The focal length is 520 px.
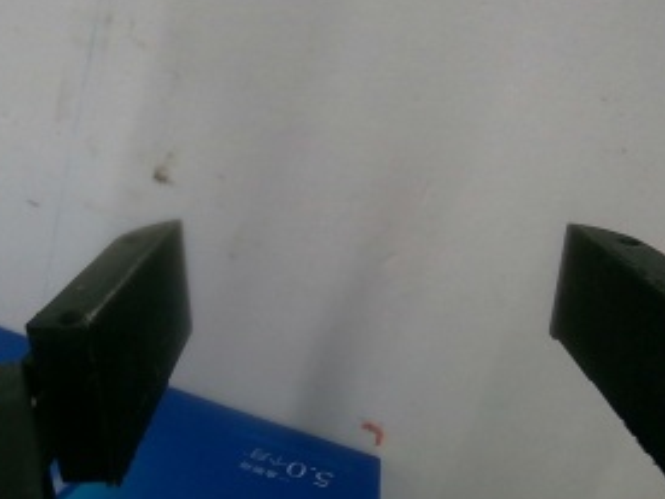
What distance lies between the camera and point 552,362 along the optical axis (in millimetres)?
208

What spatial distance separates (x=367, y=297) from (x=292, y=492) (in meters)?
0.076

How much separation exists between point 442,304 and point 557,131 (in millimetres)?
78

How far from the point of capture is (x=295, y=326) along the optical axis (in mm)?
215

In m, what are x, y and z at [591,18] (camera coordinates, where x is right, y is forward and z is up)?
(0.093, 0.186, 0.083)

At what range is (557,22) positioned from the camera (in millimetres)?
188

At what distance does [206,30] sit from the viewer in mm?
199

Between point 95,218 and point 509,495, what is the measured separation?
8.13 inches

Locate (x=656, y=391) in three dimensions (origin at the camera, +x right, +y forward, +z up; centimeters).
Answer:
(4.9, 8.0, -2.1)

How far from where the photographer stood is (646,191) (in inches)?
7.66

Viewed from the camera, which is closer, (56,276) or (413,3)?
(413,3)

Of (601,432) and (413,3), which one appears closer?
(413,3)

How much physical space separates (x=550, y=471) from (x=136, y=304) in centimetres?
19.7

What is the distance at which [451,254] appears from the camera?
205mm

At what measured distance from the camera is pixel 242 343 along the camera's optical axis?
0.218 m

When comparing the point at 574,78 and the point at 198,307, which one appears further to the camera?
the point at 198,307

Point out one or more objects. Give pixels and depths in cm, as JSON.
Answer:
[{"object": "box", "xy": [208, 454], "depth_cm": 18.8}]

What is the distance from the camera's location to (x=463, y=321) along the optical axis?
0.684 ft
